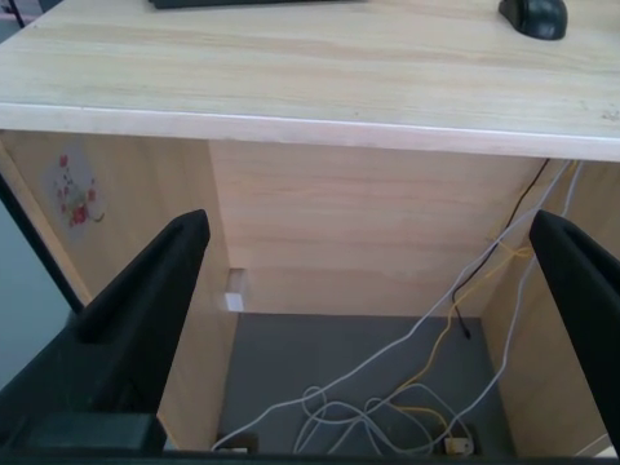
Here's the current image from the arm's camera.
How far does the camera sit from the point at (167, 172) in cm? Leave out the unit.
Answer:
63.2
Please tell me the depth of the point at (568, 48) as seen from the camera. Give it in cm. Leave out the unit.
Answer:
37.4
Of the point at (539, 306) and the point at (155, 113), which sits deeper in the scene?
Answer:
point at (539, 306)
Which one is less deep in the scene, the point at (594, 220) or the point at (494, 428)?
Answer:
point at (594, 220)
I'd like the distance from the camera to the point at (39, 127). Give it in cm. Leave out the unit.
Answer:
29.8
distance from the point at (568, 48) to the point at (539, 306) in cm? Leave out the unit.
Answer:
70.9
